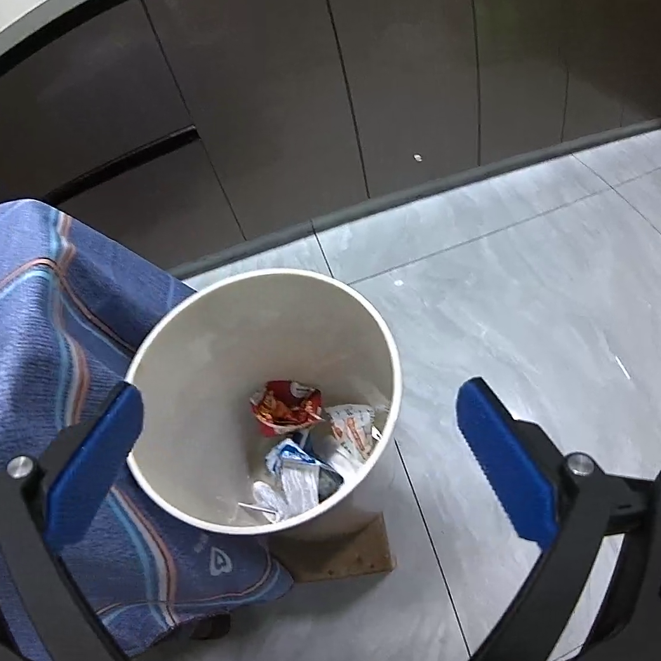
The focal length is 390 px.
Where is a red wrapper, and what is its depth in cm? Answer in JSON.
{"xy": [286, 406], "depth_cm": 40.0}
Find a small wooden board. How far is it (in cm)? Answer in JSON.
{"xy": [338, 548], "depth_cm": 34.7}
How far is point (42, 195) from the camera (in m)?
0.766
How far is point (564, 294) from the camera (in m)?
0.721
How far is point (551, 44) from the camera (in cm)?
74.1
